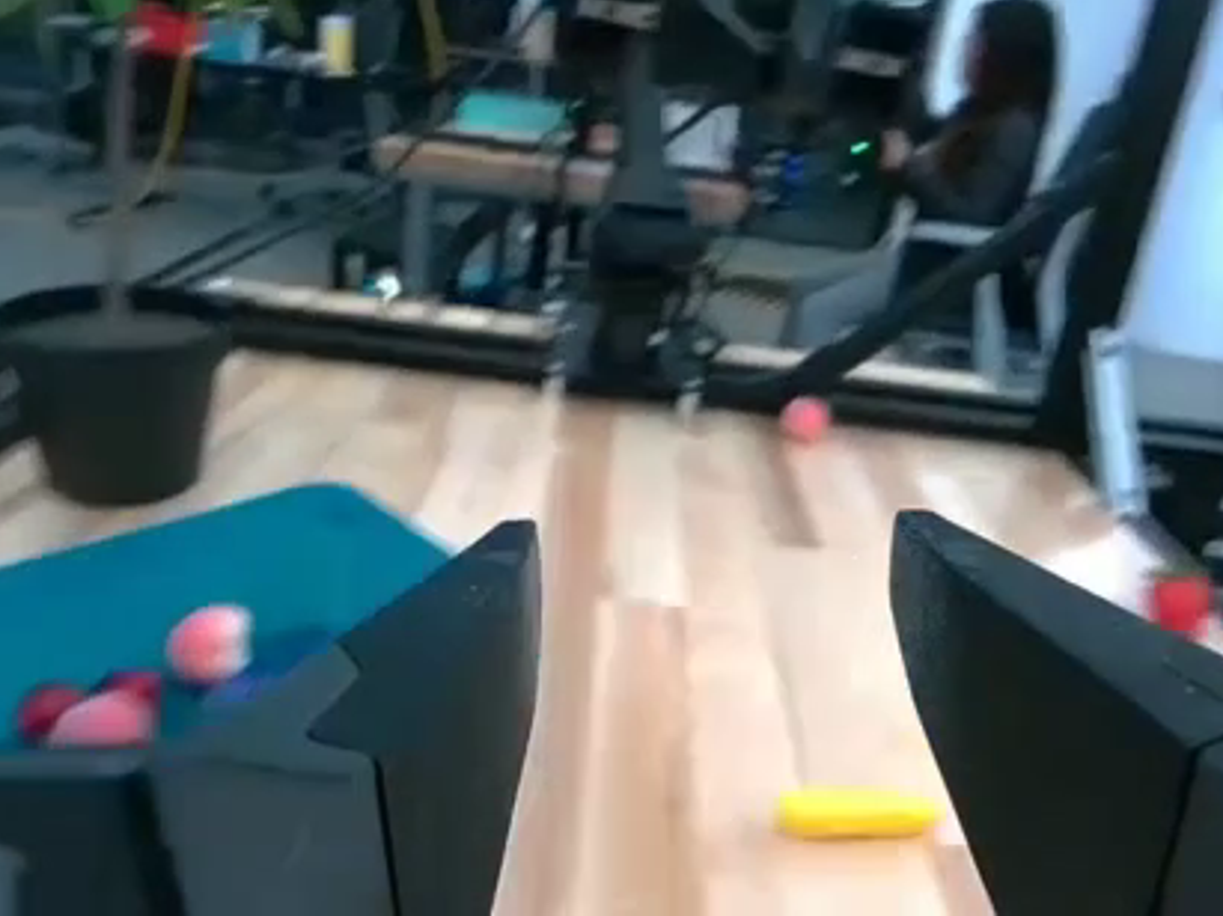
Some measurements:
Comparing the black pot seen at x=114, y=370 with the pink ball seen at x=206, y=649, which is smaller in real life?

the pink ball

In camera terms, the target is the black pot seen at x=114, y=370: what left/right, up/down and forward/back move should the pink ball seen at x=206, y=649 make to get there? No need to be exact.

left by 9 cm / up by 12 cm / forward by 10 cm

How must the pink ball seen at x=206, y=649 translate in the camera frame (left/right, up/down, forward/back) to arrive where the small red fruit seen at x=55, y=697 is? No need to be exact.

left by 4 cm / down by 1 cm / back by 3 cm

